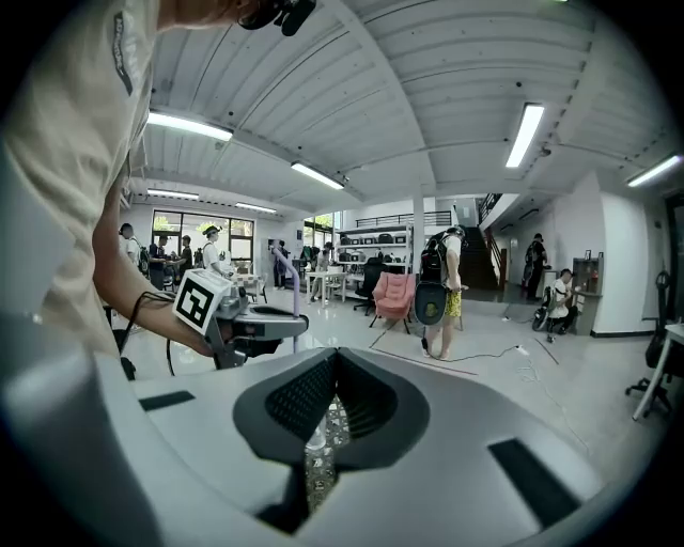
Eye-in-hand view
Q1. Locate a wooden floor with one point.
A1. Not in the image

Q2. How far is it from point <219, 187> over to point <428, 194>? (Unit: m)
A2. 4.84

